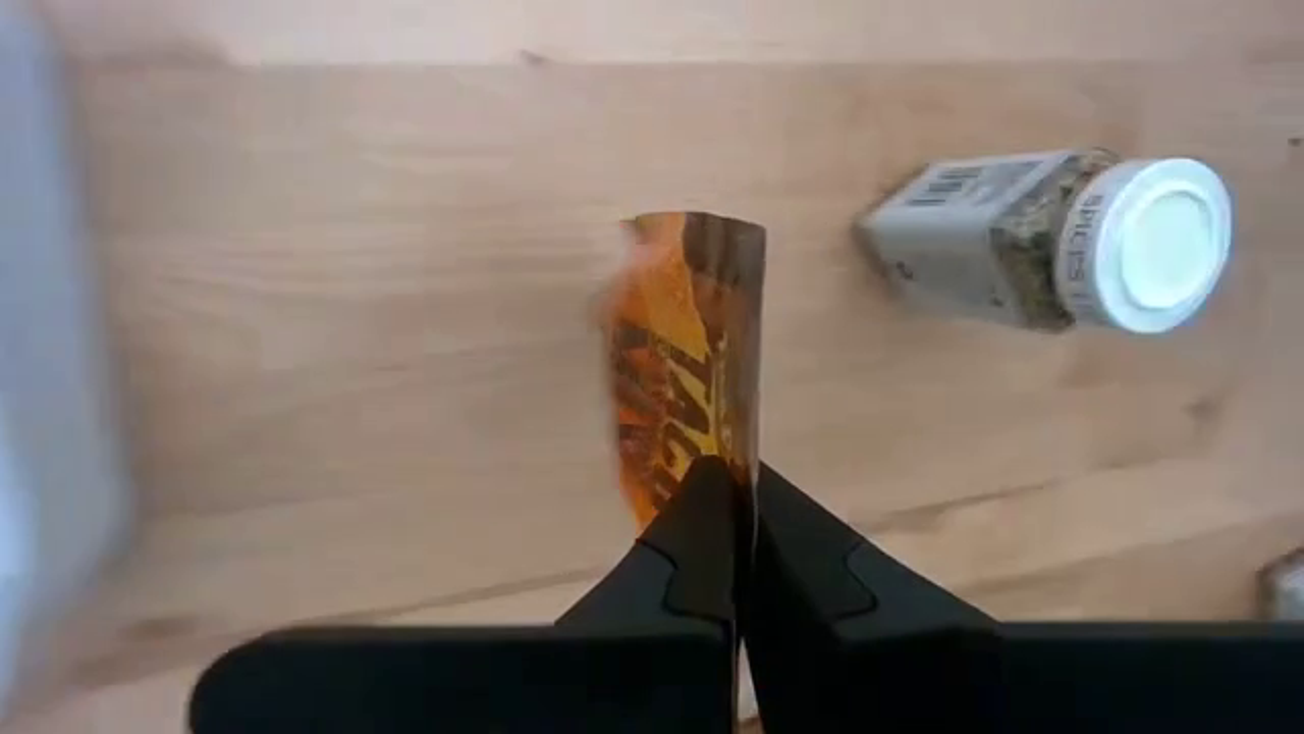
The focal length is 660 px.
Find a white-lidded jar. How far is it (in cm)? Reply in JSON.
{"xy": [1040, 241], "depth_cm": 18.1}
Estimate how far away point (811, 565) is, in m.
0.067
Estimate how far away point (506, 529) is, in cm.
25.1
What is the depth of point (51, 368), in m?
0.184
